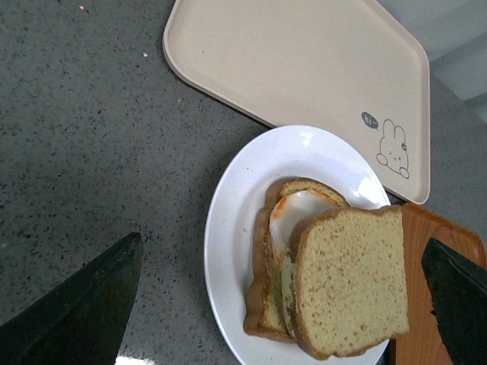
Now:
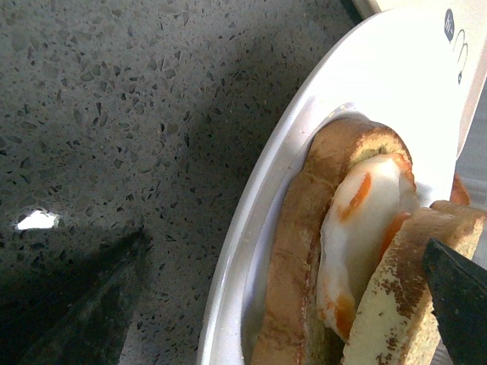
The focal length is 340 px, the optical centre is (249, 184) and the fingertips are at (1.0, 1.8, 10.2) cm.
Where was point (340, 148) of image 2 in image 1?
[275, 191]
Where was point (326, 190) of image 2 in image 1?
[269, 210]
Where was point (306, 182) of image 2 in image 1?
[263, 209]
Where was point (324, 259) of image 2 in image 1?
[273, 239]
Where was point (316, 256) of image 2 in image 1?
[269, 238]
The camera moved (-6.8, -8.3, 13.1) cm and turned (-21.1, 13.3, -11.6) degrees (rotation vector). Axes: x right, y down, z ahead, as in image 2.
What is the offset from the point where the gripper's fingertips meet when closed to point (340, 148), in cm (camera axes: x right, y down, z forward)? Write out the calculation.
In image 1: (275, 191)
Lens distortion: small
Without the rotation = (275, 191) rotated by (21.1, -13.3, 11.6) degrees = (206, 58)
Shift in x = 206 - 340 = -134 px
Pixels from centre = 206 - 249 = -43 px
Depth = (focal length * move right - pixels from centre * move ahead) / shift = (340 * (-6.8) - (-43) * 13.1) / (-134) = (-2312 - (-563.3)) / (-134) = -1748.7 / (-134) = 13.1 cm
Right of the camera = (x - centre x) * depth / focal length = (340 - 249) * 13.1 / 340 = 3.5 cm
Down from the camera = (y - centre y) * depth / focal length = (148 - 184) * 13.1 / 340 = -1.4 cm
Offset = (right, down, depth) - fingertips = (3.5, -1.4, 13.1) - (1.0, 1.8, 10.2) = (2.5, -3.2, 2.9) cm
Is that point where the fingertips would close? no
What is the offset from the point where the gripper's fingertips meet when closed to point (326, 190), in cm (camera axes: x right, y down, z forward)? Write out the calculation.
In image 1: (269, 210)
Lens distortion: small
Without the rotation = (269, 210) rotated by (21.1, -13.3, 11.6) degrees = (196, 77)
Shift in x = 196 - 326 = -130 px
Pixels from centre = 196 - 249 = -53 px
Depth = (focal length * move right - pixels from centre * move ahead) / shift = (340 * (-6.8) - (-53) * 13.1) / (-130) = (-2312 - (-694.3)) / (-130) = -1617.7 / (-130) = 12.4 cm
Right of the camera = (x - centre x) * depth / focal length = (326 - 249) * 12.4 / 340 = 2.8 cm
Down from the camera = (y - centre y) * depth / focal length = (190 - 184) * 12.4 / 340 = 0.2 cm
Offset = (right, down, depth) - fingertips = (2.8, 0.2, 12.4) - (1.0, 1.8, 10.2) = (1.8, -1.6, 2.2) cm
Is that point where the fingertips would close? no
